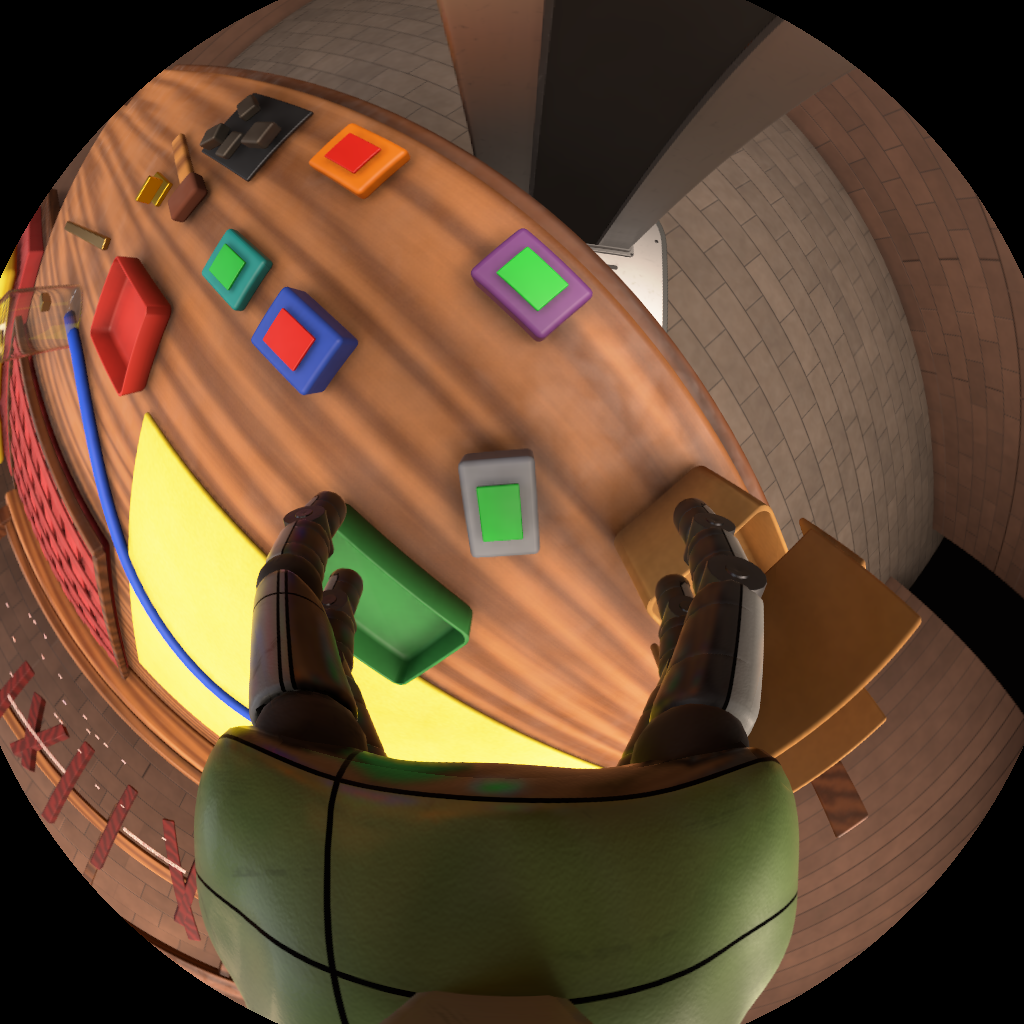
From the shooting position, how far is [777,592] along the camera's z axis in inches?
4.16

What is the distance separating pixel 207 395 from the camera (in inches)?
7.69

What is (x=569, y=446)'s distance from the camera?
21.6cm

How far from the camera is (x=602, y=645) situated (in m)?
0.286

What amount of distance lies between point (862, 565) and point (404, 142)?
0.353 meters

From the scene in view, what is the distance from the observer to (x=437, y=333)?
0.617 ft

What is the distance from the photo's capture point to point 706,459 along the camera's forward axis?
217 mm

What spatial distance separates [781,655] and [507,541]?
0.542 ft

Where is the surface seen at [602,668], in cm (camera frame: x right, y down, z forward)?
(8.8, 15.3, 29.9)

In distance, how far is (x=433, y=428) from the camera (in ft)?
0.697

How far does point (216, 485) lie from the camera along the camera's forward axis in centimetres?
22.8

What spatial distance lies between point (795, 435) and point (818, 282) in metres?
0.610

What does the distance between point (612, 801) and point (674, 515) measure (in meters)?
0.118

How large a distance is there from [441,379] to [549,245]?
0.367 ft

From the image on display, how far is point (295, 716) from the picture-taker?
1.39 inches

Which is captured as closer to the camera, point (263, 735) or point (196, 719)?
point (263, 735)

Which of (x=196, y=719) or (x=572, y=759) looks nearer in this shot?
(x=572, y=759)

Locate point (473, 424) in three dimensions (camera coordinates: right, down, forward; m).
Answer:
(-0.025, -0.056, 0.211)

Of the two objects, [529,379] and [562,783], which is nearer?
[562,783]

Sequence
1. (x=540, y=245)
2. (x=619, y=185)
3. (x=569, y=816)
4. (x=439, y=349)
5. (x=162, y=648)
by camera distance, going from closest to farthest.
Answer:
(x=569, y=816)
(x=540, y=245)
(x=439, y=349)
(x=619, y=185)
(x=162, y=648)

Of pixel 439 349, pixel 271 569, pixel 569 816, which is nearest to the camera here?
pixel 569 816

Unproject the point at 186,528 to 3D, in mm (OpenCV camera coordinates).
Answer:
(-338, 17, 237)

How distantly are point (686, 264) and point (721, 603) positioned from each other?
108.1cm
